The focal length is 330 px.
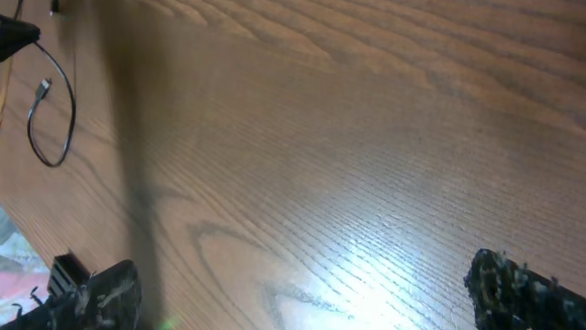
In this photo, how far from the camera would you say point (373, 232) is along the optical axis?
0.254 metres

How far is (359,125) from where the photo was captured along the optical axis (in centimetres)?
26.2

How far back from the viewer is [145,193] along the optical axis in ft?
1.334

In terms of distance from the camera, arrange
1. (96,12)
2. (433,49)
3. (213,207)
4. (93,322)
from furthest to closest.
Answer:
(96,12), (213,207), (433,49), (93,322)

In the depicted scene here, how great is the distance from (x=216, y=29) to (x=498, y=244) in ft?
1.054

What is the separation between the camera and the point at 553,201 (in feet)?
0.642

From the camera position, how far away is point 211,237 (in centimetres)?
34.5

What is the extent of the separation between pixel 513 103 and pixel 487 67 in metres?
0.030

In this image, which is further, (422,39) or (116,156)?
(116,156)

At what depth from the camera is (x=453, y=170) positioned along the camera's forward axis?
225mm

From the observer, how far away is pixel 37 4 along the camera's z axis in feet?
1.911

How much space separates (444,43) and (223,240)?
265 millimetres

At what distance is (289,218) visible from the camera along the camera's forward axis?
29.5 centimetres

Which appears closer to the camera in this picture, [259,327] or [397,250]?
[397,250]

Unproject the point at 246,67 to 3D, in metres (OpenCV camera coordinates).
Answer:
(-0.046, -0.097, 0.325)

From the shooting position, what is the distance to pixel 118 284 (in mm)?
84

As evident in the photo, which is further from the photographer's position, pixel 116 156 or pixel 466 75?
pixel 116 156

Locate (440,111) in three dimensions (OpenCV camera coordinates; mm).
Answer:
(104, -38, 231)

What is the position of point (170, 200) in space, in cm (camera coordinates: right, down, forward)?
(-14.2, 4.1, 38.1)

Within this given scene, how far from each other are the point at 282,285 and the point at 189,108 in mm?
215

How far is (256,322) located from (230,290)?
0.042 m

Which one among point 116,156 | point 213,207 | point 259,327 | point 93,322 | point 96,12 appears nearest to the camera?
point 93,322

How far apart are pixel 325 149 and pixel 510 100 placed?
0.136 metres
